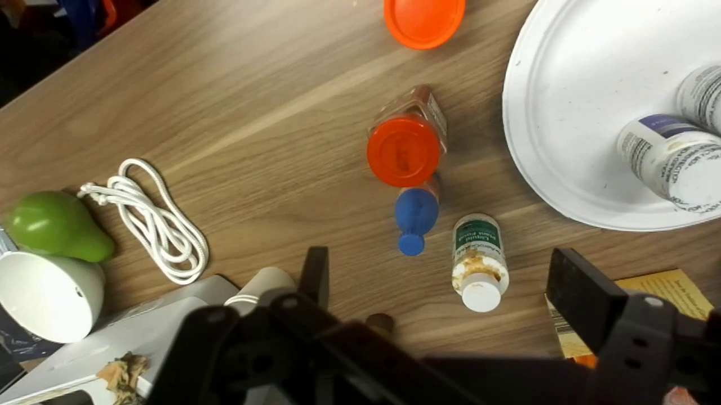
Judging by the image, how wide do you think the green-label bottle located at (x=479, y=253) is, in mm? Roughly 39mm
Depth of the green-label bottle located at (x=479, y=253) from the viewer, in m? Roughly 0.307m
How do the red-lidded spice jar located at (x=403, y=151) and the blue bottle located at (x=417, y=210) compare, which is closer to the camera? The red-lidded spice jar
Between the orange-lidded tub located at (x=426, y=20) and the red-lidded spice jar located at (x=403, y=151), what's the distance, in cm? Roughly 9.0cm
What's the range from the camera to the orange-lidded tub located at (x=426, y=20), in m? Roughly 0.265m
